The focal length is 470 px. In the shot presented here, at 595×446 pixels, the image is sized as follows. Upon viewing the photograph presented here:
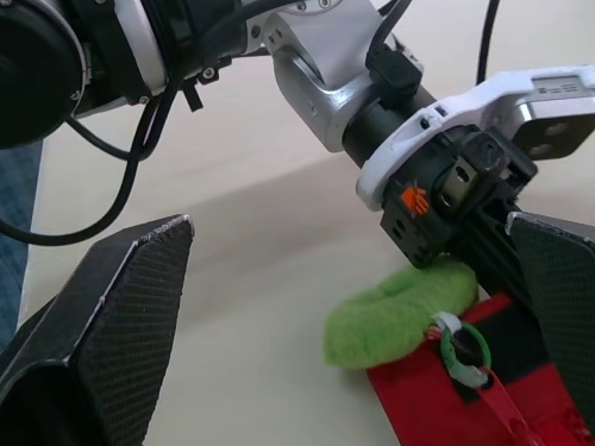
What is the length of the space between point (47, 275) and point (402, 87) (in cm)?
22.0

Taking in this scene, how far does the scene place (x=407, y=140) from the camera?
19.9cm

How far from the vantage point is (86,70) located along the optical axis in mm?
197

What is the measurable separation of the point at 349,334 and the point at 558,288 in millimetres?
129

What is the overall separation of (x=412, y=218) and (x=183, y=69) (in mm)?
125

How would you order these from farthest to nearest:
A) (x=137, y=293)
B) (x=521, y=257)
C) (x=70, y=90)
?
1. (x=70, y=90)
2. (x=521, y=257)
3. (x=137, y=293)

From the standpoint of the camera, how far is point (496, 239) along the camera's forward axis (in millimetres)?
187

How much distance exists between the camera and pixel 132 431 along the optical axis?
0.230 ft

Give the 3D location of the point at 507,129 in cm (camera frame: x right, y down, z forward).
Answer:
(9.5, -4.3, 20.6)

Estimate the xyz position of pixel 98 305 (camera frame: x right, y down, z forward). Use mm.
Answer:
(-27, 11, 63)

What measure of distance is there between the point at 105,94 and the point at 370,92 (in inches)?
5.00

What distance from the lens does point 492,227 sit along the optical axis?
0.187 m

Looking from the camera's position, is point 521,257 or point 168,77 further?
point 168,77

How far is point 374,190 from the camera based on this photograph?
8.30 inches

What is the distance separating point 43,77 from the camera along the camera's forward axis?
178 mm

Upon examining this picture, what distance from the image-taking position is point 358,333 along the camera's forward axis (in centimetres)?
20.2

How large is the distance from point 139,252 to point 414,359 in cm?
15.9

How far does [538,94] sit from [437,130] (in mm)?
51

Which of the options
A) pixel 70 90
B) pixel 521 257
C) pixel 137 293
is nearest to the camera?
pixel 137 293

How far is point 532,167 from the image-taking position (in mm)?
187

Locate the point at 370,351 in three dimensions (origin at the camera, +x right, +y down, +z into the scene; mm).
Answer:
(31, 55, 199)

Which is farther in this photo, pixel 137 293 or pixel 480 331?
pixel 480 331
